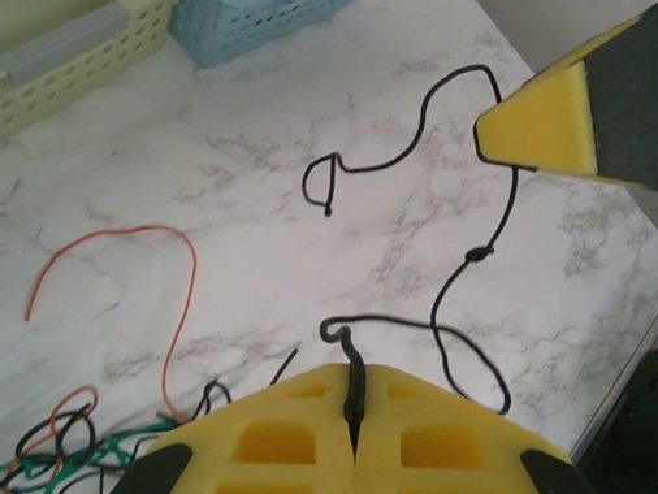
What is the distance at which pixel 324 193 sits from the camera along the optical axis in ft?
1.348

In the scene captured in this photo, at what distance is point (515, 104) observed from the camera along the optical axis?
0.530ft

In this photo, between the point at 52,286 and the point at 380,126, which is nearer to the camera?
the point at 52,286

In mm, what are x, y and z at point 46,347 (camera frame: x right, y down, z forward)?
(-162, 58, 296)

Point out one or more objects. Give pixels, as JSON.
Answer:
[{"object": "black cable", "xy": [477, 255]}]

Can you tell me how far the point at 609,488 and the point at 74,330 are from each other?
419 mm

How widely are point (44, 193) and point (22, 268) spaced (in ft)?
0.169

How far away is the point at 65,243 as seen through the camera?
1.055 ft

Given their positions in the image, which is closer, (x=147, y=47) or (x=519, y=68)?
(x=147, y=47)

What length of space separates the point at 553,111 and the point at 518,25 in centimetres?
58.6

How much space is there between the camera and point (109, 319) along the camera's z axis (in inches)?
12.40

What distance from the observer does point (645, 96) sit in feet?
0.482

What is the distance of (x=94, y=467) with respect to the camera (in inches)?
11.14

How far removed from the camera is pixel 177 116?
38.5 centimetres

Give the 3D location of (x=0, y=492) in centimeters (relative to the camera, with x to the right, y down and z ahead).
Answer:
(-16.6, 12.4, 26.5)

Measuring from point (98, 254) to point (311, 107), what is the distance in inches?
8.42

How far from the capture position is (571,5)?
1.948ft

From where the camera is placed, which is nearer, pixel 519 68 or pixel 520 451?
pixel 520 451
